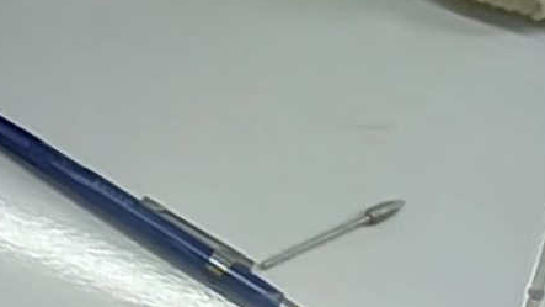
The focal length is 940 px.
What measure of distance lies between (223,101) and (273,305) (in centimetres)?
7.1

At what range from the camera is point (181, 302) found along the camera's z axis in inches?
10.35

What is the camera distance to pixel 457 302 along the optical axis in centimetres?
27.2

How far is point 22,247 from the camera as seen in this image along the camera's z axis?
0.263 m

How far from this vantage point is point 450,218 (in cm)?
28.0

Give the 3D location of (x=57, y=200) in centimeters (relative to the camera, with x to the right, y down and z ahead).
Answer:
(-6.2, 1.3, 26.7)

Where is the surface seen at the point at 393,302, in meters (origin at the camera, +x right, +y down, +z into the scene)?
(0.034, 0.042, 0.270)

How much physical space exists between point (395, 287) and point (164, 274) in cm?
6.6

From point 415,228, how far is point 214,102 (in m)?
0.073

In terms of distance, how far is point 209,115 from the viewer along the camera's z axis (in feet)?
0.967

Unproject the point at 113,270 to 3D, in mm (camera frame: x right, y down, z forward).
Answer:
(-45, 33, 264)

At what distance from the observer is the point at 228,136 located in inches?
11.52

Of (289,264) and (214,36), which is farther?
(214,36)

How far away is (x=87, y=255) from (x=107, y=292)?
0.012 m

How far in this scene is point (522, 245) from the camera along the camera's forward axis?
10.99 inches

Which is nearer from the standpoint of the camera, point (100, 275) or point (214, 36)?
point (100, 275)

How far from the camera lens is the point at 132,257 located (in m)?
0.265

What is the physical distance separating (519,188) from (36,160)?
0.467ft

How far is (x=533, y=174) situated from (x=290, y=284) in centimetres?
8.1

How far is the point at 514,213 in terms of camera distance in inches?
11.12
